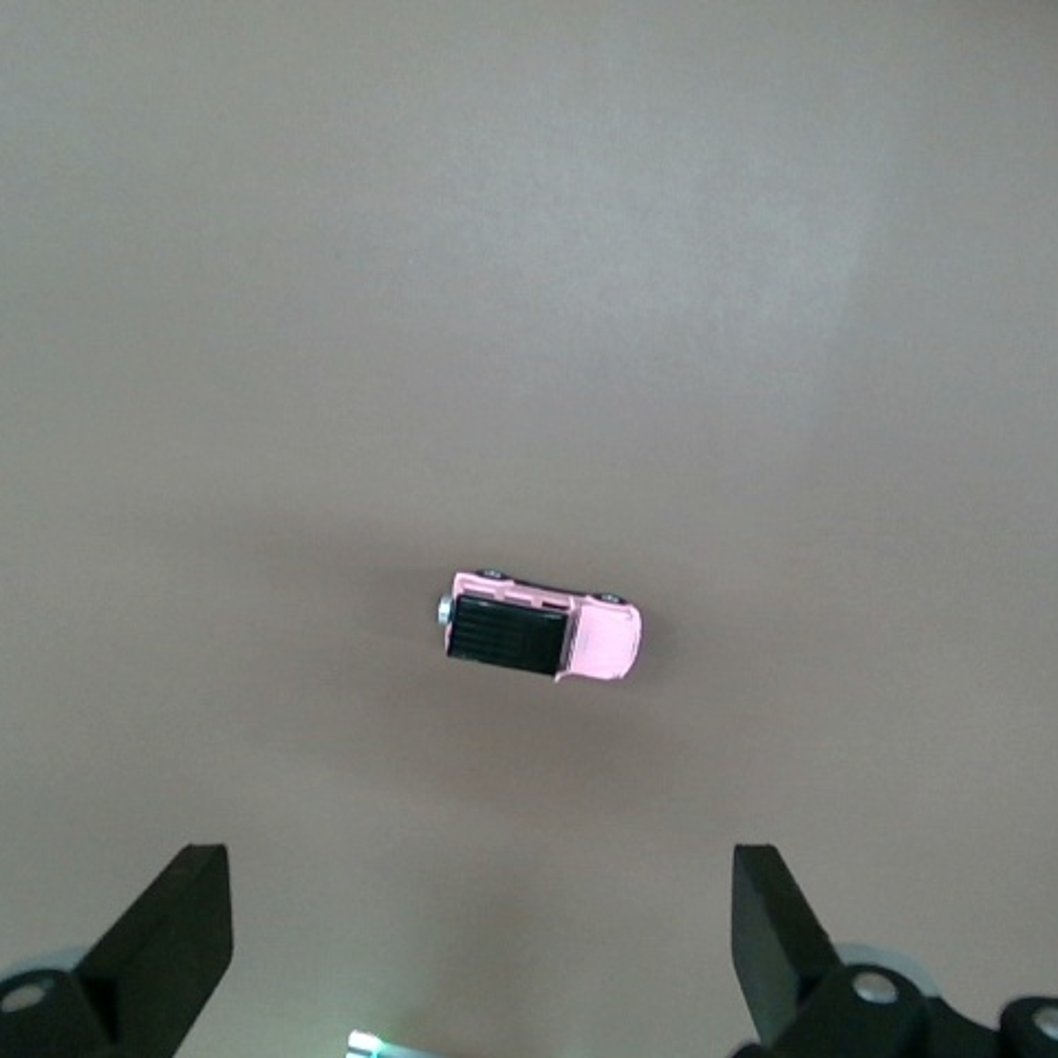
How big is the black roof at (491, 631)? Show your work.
Physical span ≈ 7.0 cm
Endpoints: (453, 624), (563, 645)
Span in the image = √((563 - 453)² + (645 - 624)²) = 112 px
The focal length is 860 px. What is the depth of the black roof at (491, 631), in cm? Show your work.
Distance = focal length · physical span / span in the image = 860 · 7.0 / 112 = 53.8 cm
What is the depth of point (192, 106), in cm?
52.4
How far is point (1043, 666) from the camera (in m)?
0.571
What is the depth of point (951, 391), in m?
0.539
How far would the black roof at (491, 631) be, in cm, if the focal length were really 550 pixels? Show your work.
Distance = focal length · physical span / span in the image = 550 · 7.0 / 112 = 34.4 cm
